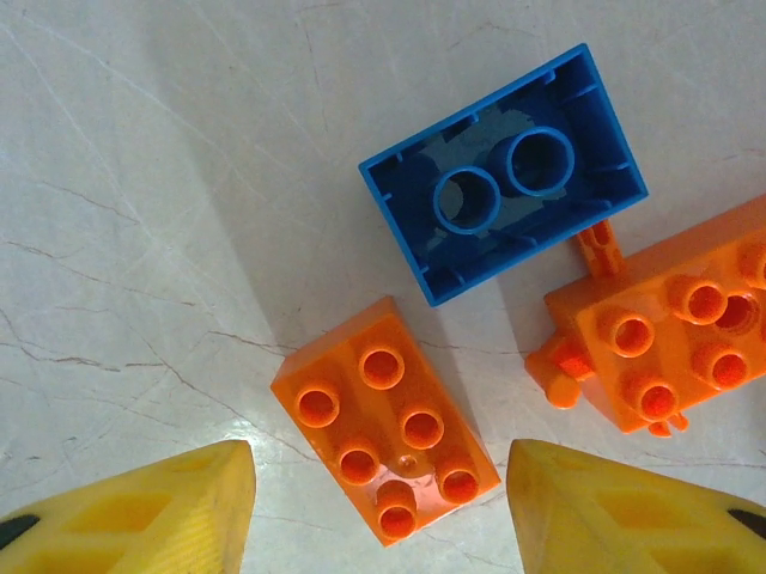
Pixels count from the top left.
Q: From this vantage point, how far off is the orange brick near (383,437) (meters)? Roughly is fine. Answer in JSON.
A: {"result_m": 0.10}
